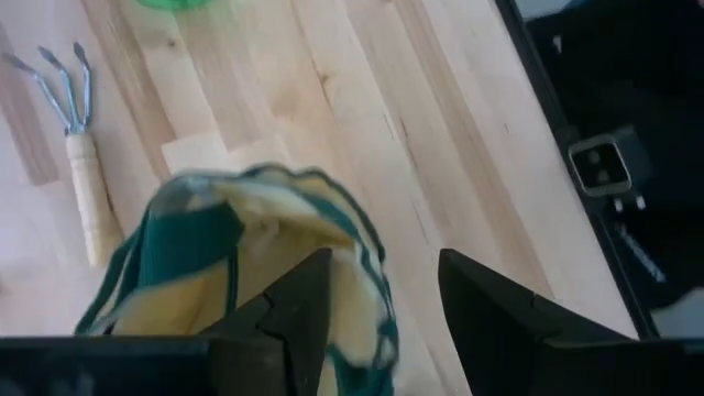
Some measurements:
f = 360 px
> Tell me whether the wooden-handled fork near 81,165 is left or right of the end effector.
left
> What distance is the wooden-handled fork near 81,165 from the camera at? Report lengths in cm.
24.5
